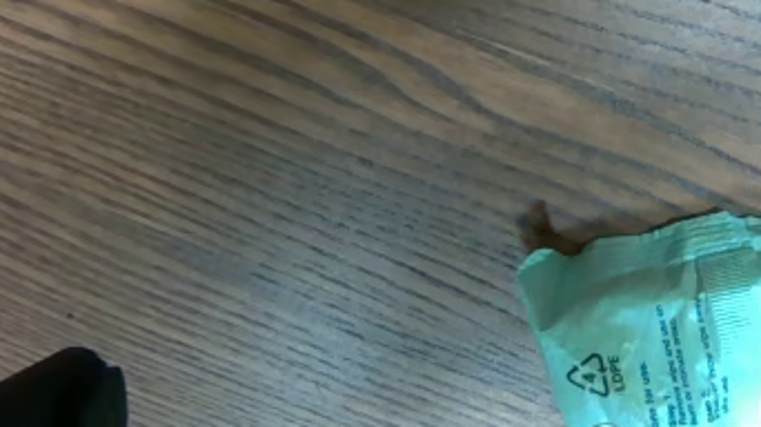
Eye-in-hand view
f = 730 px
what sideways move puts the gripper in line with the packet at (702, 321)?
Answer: 5 cm to the right
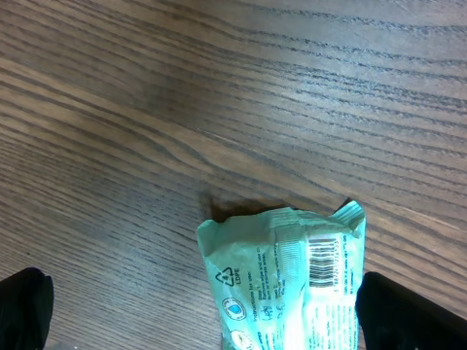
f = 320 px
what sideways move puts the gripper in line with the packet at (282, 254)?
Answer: 4 cm to the right
